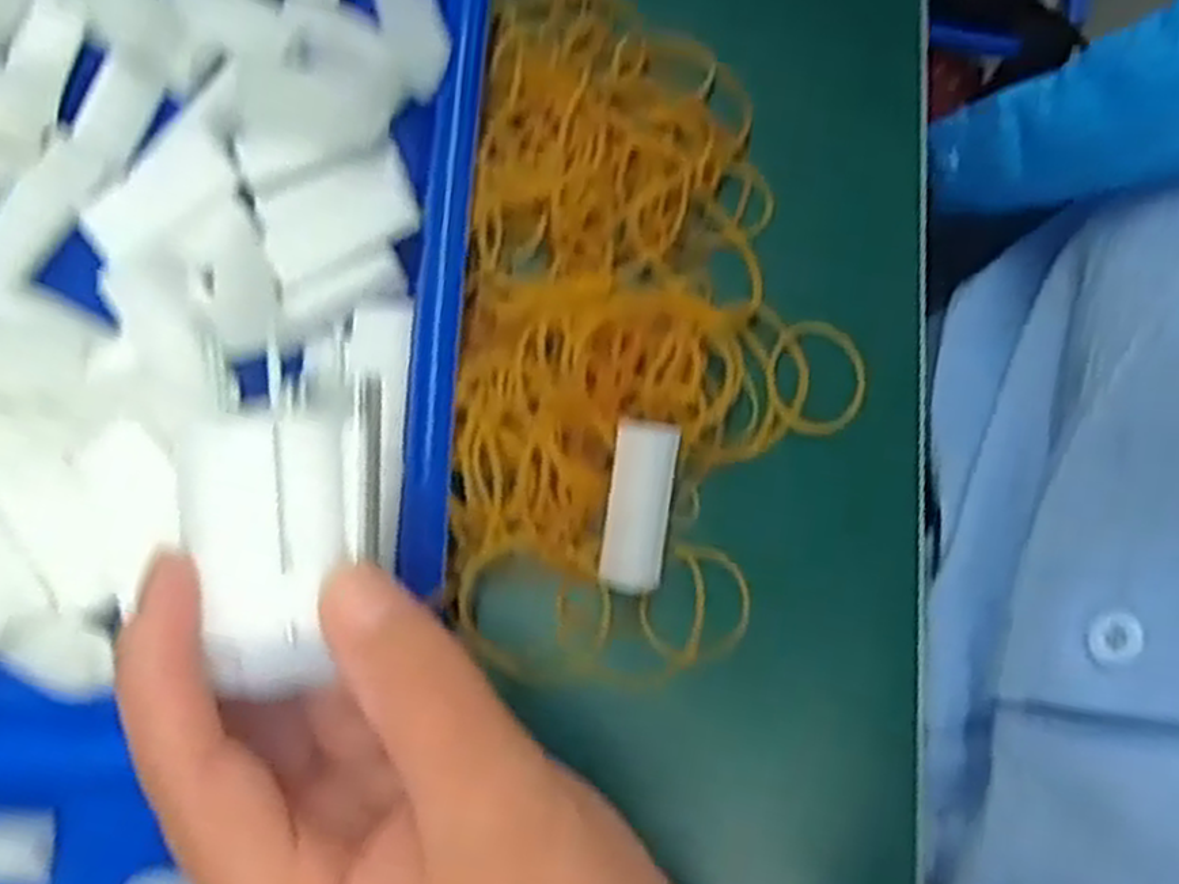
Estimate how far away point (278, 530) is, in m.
0.21
